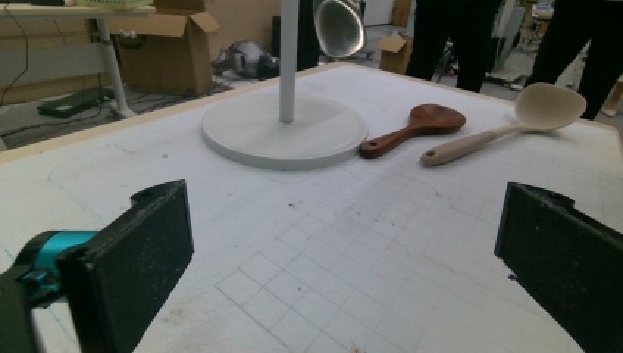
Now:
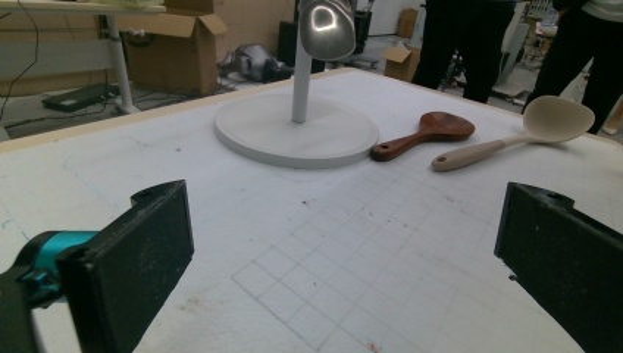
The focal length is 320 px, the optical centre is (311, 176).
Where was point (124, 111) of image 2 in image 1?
[119, 114]
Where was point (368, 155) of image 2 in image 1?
[357, 152]
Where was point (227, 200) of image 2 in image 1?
[212, 206]
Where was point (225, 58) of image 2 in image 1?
[219, 55]
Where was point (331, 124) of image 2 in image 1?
[319, 122]
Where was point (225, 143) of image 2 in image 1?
[212, 147]
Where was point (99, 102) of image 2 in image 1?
[94, 106]
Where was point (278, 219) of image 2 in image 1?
[264, 224]
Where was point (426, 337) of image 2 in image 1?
[411, 339]
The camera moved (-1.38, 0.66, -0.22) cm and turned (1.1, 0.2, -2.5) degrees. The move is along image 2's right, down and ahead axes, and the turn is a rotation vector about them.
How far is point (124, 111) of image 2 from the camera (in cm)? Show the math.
Match in image 1: (119, 114)
Lens distortion: small
Without the rotation = (119, 114) rotated by (-1.1, -0.2, 2.5) degrees = (121, 112)
Shift in x = 121 - 124 = -3 px, too small to triangulate
Depth by eye ≈ 178.2 cm
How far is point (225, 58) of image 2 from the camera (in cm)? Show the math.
Match in image 1: (219, 55)
Lens distortion: small
Without the rotation = (219, 55) rotated by (-1.1, -0.2, 2.5) degrees = (224, 58)
Shift in x = 224 - 225 = -1 px, too small to triangulate
Depth by eye ≈ 266.9 cm
